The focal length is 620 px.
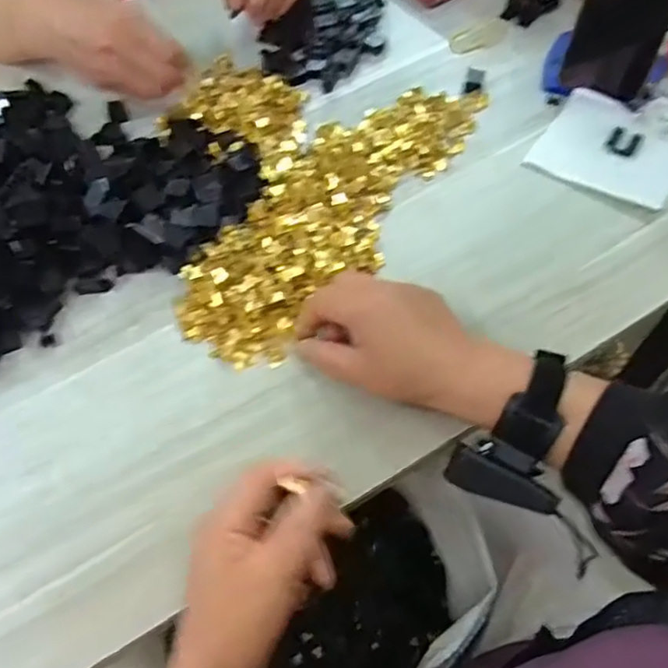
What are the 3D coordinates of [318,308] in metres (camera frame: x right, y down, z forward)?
(-0.011, -0.017, 0.435)

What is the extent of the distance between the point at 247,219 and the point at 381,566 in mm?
358

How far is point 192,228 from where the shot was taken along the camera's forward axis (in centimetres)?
49.4

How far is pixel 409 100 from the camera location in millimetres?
582

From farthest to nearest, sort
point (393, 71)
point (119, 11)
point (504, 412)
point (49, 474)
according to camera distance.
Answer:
1. point (393, 71)
2. point (119, 11)
3. point (49, 474)
4. point (504, 412)

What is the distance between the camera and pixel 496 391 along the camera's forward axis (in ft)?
1.231

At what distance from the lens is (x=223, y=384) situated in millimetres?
447

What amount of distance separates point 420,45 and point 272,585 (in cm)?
52.7

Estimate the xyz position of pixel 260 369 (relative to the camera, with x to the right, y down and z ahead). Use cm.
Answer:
(-5.3, 2.6, 45.0)

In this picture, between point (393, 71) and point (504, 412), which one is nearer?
point (504, 412)

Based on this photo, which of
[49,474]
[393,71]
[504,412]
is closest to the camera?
[504,412]

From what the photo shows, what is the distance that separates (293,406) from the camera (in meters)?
0.431

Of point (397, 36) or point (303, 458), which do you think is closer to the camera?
point (303, 458)

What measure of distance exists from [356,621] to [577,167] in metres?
0.460

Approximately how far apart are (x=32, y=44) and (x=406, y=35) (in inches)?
13.94

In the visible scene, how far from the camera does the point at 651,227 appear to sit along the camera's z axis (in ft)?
1.640

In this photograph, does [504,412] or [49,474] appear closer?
[504,412]

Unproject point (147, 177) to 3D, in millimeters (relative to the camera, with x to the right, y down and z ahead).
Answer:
(-146, -122, 493)

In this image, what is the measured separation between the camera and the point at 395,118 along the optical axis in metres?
0.566

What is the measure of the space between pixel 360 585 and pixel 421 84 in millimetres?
489

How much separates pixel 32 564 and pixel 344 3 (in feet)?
1.916

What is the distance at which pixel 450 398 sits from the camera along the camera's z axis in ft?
1.270

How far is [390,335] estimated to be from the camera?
0.410 meters
